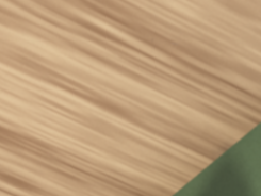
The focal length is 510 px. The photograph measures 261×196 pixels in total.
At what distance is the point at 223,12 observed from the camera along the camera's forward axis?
0.149m

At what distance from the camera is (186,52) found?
0.155 meters

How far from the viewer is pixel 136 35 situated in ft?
0.499

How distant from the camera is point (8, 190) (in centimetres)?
18.2

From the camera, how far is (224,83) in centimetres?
16.1

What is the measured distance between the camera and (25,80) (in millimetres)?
160

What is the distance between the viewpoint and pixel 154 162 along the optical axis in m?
0.176
